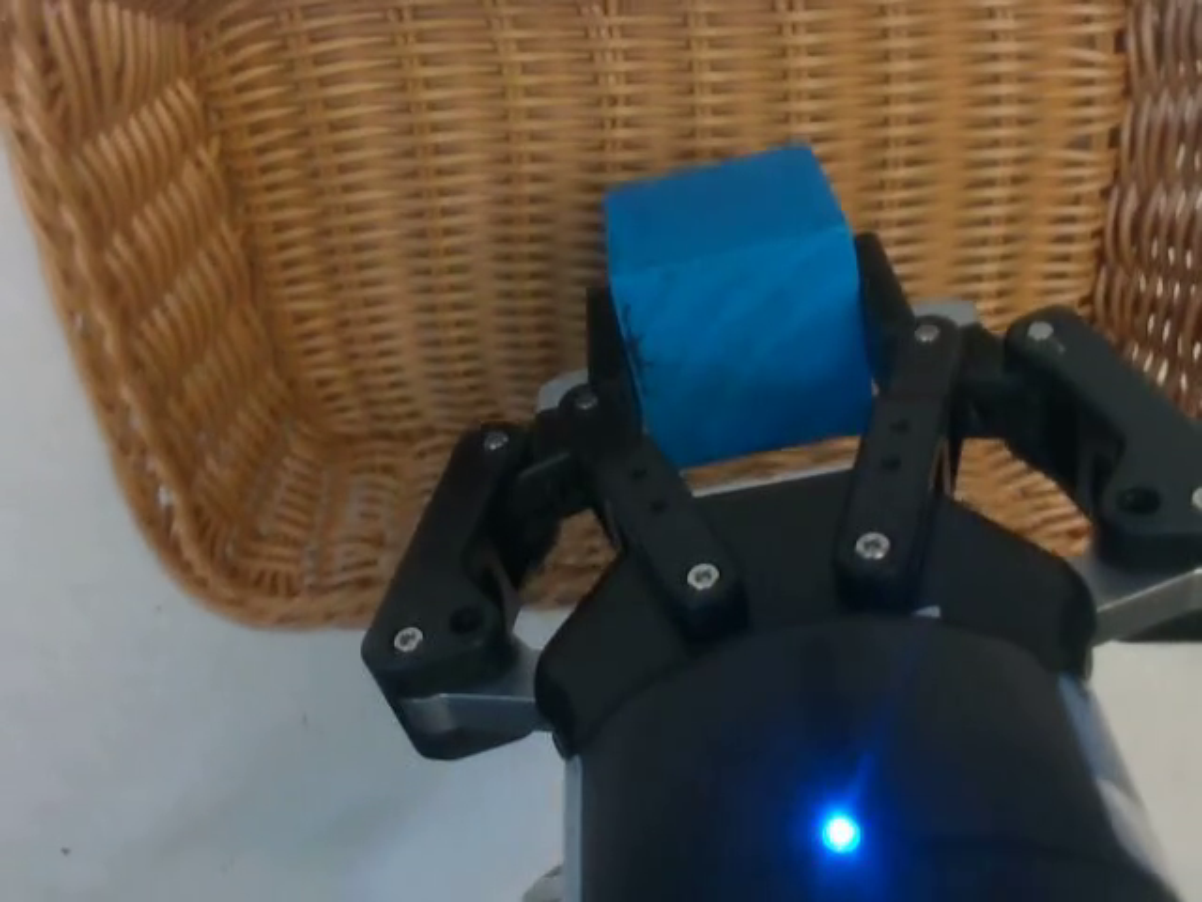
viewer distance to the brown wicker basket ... 31.7 cm
